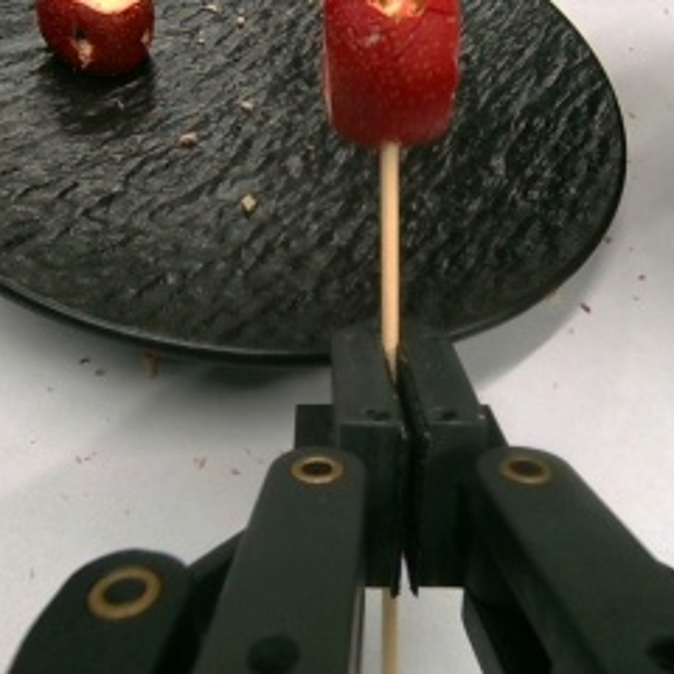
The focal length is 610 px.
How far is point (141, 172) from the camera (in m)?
0.15
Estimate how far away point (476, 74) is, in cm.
19.8
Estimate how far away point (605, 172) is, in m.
0.17
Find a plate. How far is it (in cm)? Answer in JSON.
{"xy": [35, 169], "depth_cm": 14.6}
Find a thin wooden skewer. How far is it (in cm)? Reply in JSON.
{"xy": [391, 150], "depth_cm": 9.2}
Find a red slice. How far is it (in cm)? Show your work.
Position in the image: (391, 43)
Edges: (324, 73), (456, 73)
Size in pixels = 456 - 324 = 132 px
Actual size ≈ 1.9 cm
Distance = focal length * actual size / size in pixels = 610 * 1.9 / 132 = 8.8 cm
